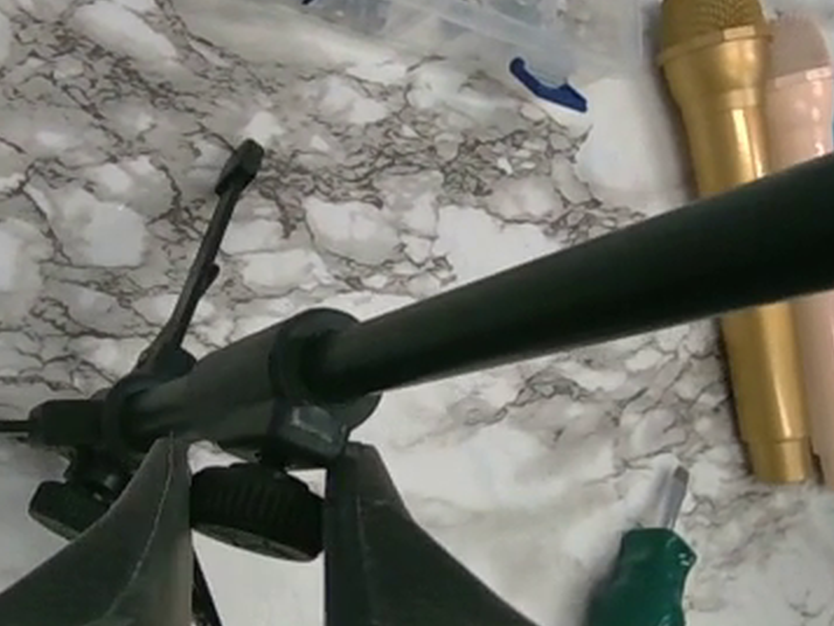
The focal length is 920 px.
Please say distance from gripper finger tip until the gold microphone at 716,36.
34.8 centimeters.
